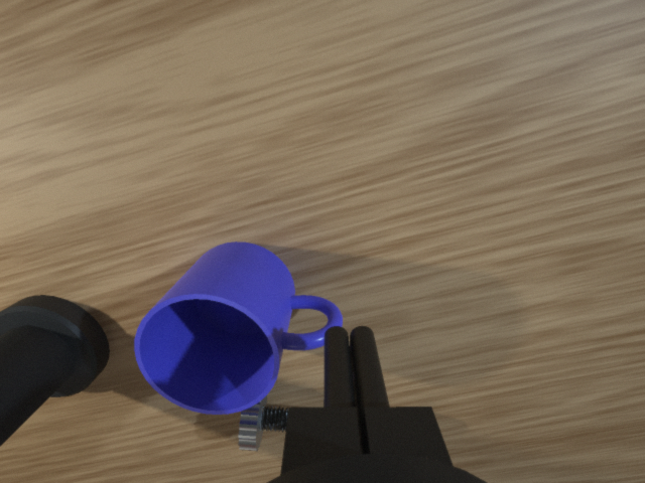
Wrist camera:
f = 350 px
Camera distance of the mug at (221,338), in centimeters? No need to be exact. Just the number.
27

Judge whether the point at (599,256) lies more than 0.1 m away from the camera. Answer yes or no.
yes

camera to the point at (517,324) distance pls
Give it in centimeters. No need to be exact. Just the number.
28

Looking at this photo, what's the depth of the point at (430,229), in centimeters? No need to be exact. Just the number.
25

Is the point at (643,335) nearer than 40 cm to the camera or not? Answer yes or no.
yes

